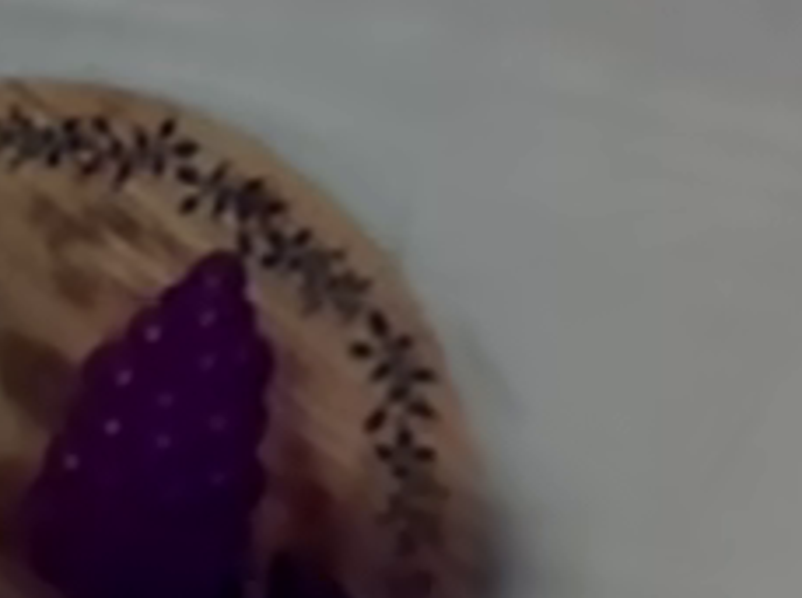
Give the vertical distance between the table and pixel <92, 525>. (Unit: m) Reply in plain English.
It's 0.047 m up.
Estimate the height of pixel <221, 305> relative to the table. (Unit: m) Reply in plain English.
Its height is 0.039 m.
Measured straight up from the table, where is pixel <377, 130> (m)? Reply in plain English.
It's 0.000 m up.
